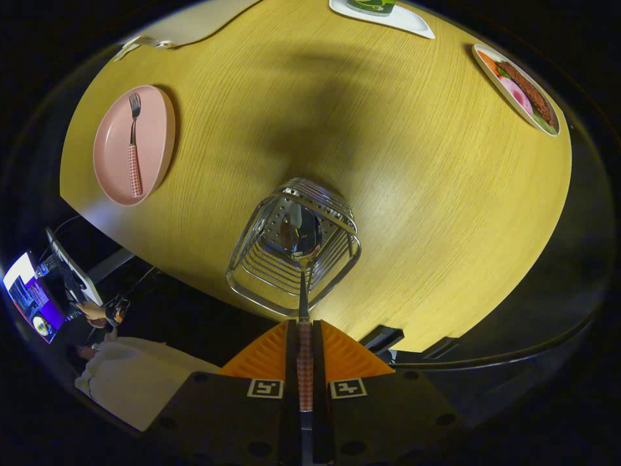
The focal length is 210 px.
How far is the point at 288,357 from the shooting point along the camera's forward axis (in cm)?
8.6

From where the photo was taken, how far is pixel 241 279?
0.29m

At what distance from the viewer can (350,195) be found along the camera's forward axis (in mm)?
221

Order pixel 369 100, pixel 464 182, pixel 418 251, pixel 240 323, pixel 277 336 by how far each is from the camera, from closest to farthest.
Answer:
pixel 277 336
pixel 369 100
pixel 464 182
pixel 418 251
pixel 240 323

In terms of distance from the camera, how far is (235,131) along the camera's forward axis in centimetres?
19.8

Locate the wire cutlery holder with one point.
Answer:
(276, 269)

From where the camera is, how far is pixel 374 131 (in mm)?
186

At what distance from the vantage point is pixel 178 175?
0.23 m

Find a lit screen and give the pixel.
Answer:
(30, 301)

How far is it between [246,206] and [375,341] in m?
0.32

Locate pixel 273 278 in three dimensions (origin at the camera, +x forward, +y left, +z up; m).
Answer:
(0.272, 0.049, -0.069)

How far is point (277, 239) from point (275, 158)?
101 millimetres

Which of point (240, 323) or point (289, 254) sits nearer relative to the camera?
point (289, 254)

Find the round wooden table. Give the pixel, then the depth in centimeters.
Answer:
[405,194], 21.2 centimeters

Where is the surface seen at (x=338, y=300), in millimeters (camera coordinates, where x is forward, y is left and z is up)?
(289, -41, -111)

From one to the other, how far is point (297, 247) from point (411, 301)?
0.651 feet

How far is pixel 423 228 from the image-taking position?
22.6cm

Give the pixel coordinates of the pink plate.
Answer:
[114,161]

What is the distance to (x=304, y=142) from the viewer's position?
0.656ft

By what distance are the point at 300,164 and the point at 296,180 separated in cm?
2.5

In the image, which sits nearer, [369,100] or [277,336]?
[277,336]
